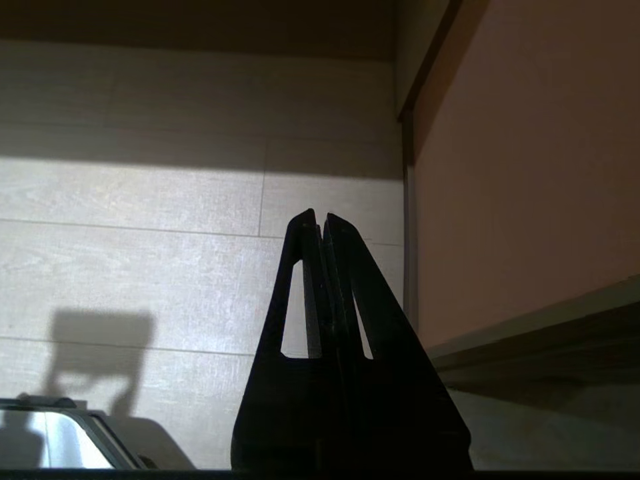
The distance between the lens and the point at column 77, row 419 is 39.7 centimeters.
From the lens, the point at column 47, row 229 is about 69.9 centimeters away.
The camera sees the point at column 247, row 27 at a depth of 87.1 centimeters.
In camera coordinates, the point at column 571, row 395 has a depth of 68.5 centimeters.
The point at column 607, row 233 appears at a camera distance of 29.1 centimeters.
